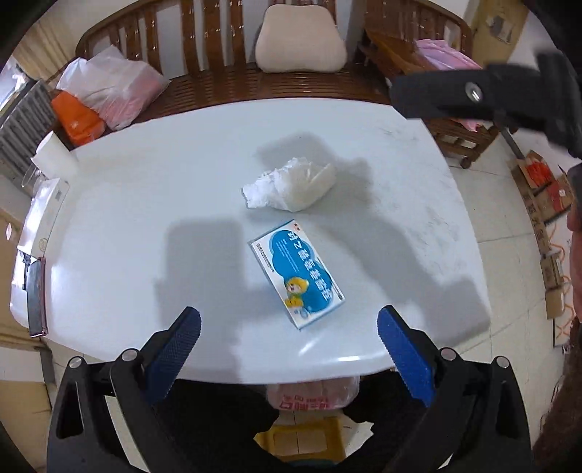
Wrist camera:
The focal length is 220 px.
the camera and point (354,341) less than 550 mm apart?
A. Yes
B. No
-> A. Yes
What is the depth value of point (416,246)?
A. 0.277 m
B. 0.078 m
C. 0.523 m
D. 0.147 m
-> A. 0.277 m
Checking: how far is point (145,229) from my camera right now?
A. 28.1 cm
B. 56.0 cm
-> A. 28.1 cm
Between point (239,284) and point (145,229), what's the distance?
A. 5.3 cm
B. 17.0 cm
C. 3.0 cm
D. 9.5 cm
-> B. 17.0 cm
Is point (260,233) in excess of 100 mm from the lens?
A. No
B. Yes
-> B. Yes
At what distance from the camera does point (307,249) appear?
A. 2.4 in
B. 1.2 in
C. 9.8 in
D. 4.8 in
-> C. 9.8 in
